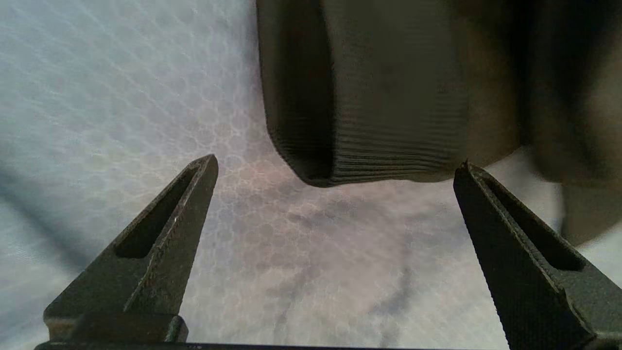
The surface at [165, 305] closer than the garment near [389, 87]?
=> yes
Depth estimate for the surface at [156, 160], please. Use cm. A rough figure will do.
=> roughly 13 centimeters
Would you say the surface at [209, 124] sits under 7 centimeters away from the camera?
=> no
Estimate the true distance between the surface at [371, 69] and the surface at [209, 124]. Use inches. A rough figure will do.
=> roughly 3 inches
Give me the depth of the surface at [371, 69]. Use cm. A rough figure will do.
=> roughly 13 centimeters
